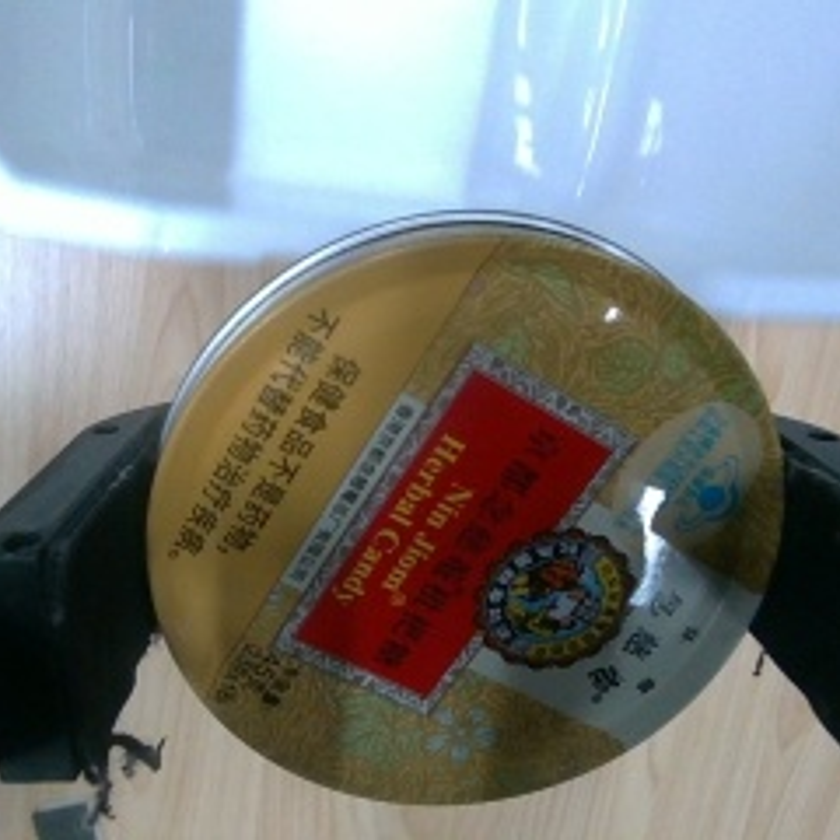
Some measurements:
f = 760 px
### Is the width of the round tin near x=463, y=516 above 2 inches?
Yes

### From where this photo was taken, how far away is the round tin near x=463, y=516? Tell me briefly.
The camera sees the round tin near x=463, y=516 at a depth of 79 millimetres.

